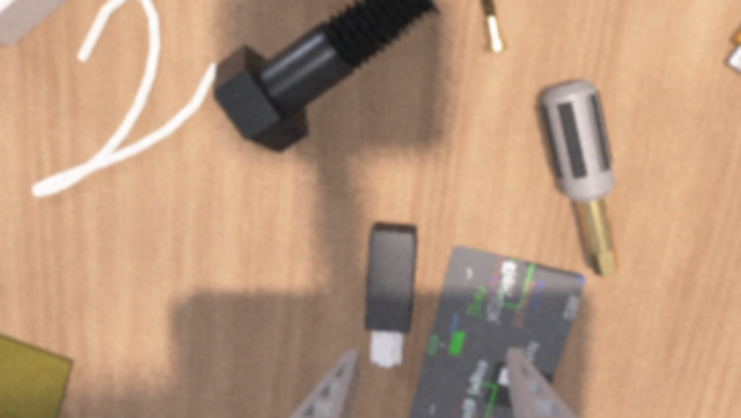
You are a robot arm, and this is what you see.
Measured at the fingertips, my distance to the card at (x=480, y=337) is 48 millimeters.
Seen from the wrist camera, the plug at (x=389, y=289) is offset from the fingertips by 16 millimeters to the left.
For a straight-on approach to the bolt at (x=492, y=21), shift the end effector 20 millimeters to the right and 108 millimeters up.
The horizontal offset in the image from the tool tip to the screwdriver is 51 millimeters to the right.
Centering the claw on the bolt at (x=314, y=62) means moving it 37 millimeters to the left and 94 millimeters up.
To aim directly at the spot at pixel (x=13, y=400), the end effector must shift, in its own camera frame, down.
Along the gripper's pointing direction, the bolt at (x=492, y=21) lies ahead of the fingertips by 35 millimeters.
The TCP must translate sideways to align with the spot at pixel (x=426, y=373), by 3 millimeters to the left.
